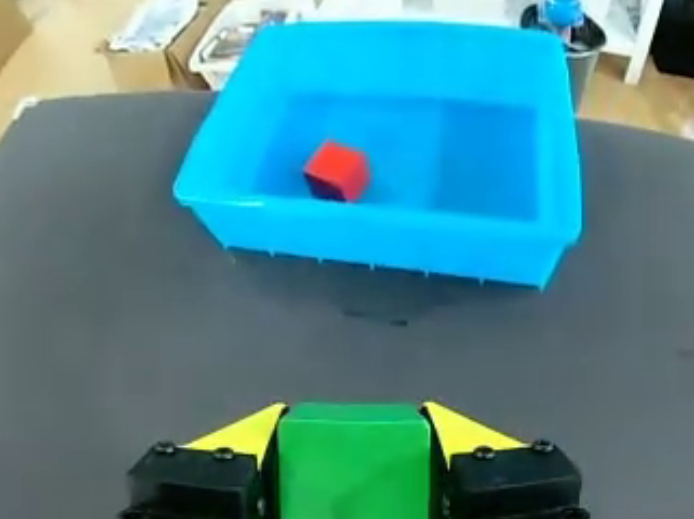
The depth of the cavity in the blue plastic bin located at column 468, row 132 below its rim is 6.7 centimeters.
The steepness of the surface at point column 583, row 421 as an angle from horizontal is 0°.
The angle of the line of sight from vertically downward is 29°.
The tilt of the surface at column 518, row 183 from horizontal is 5°.
